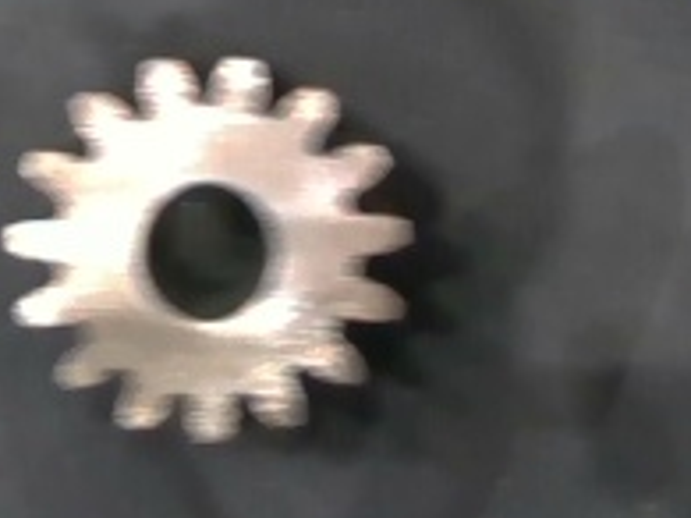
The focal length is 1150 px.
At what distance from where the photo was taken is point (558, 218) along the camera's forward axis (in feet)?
0.490

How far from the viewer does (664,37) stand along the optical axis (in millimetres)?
146

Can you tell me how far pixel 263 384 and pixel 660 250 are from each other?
58mm

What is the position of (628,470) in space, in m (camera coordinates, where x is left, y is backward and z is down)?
(-0.037, -0.157, 0.028)

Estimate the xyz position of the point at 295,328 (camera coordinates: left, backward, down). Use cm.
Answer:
(0.6, -12.3, 0.7)

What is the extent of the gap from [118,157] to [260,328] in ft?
0.077

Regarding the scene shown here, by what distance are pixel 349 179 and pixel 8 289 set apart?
50 millimetres

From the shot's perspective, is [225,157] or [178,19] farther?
[178,19]

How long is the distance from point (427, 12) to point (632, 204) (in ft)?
0.117

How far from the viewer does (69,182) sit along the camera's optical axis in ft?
0.391

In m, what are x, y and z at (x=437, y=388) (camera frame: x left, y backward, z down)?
(-0.012, -0.152, 0.017)

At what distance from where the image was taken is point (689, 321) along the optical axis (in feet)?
0.504

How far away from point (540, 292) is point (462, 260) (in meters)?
0.011

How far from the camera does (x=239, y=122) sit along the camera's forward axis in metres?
0.118

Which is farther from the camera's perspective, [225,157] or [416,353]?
[416,353]

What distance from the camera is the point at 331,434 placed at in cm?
15.2

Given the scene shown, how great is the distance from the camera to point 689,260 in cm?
15.2

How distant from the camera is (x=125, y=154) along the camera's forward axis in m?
0.118

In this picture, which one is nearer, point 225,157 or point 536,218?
point 225,157

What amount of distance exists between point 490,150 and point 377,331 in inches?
1.06

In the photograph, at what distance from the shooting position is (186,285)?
12.5 cm
